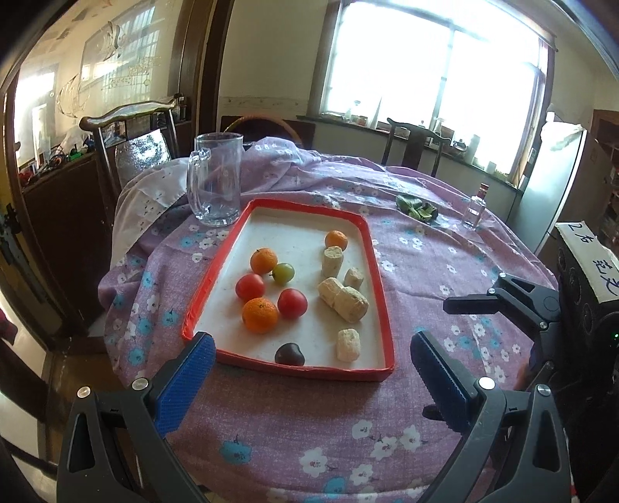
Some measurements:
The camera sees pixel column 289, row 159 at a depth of 54.6 cm.
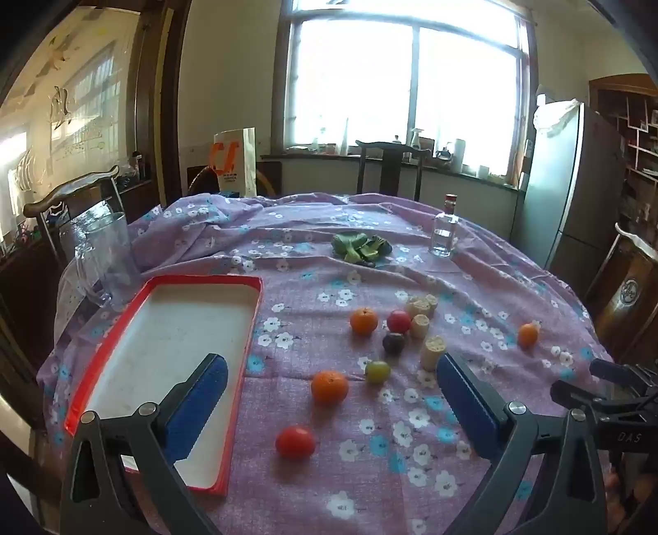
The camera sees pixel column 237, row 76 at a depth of 126.8 cm.
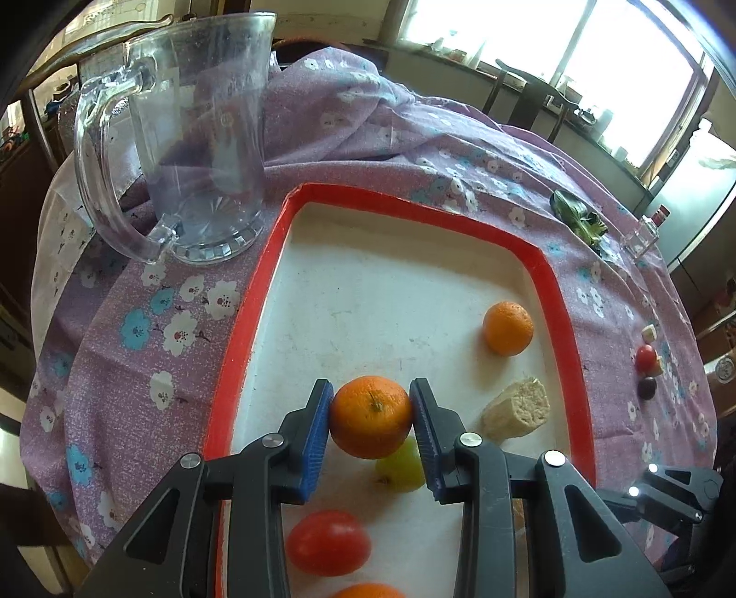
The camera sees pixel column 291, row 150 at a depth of 22.4 cm.
